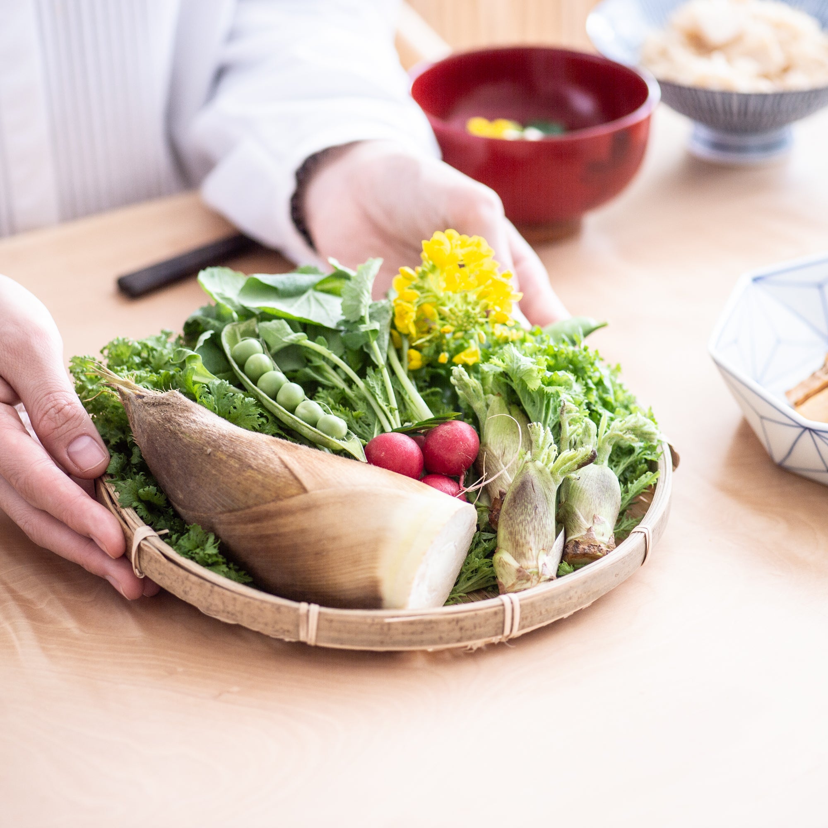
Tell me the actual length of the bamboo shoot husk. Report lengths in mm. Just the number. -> 156
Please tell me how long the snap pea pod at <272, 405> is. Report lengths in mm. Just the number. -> 84
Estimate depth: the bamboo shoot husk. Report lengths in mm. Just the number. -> 496
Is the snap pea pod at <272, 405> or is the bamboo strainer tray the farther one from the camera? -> snap pea pod
